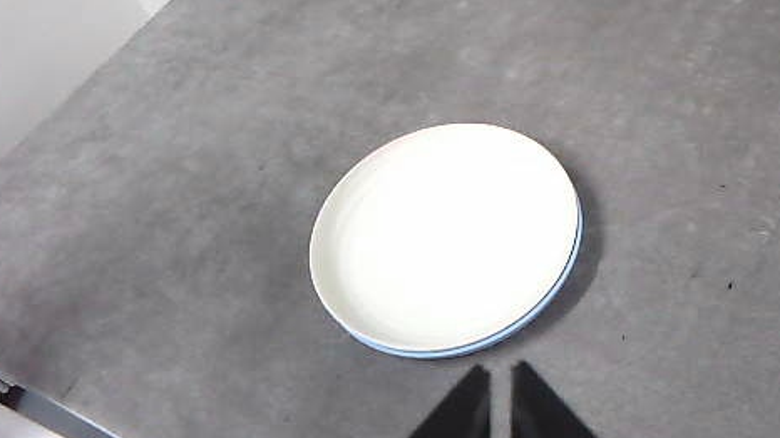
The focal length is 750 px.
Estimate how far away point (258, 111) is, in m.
0.75
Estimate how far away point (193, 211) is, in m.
0.69
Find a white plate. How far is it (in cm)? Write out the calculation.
Pixel: (442, 236)
Opposite edges: (351, 335), (540, 146)
Size in the image = √((540 − 351)² + (335 − 146)²) = 267 px
True size ≈ 20.0 cm
Depth = focal length × true size ÷ size in the image = 750 × 20.0 ÷ 267 = 56.2 cm
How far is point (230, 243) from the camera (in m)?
0.65
